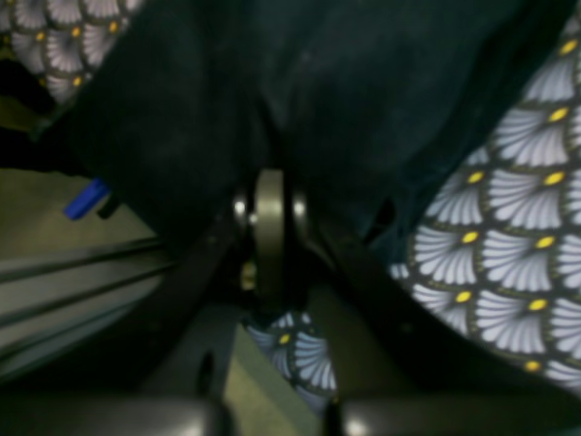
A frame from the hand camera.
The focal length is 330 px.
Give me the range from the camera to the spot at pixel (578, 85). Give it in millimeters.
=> 135
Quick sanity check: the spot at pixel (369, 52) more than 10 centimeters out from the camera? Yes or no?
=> Yes
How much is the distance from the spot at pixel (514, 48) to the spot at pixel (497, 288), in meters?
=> 0.100
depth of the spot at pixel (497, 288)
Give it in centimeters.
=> 14.4
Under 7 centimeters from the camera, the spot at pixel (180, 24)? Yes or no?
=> No
